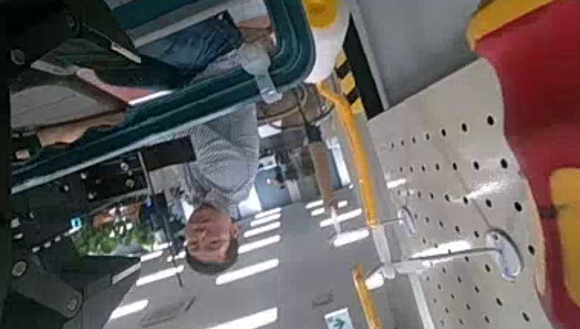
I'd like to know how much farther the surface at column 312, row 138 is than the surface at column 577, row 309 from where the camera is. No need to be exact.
Depth difference is 35 centimetres.

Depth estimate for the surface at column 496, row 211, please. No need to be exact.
23 centimetres or so.

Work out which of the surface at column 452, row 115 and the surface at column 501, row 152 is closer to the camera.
The surface at column 501, row 152 is closer to the camera.

